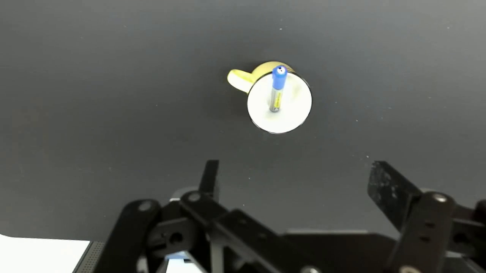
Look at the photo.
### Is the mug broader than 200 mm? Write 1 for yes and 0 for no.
0

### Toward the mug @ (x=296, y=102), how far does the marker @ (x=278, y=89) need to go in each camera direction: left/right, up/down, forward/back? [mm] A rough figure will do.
Right by 28 mm, then down by 17 mm, then forward by 14 mm.

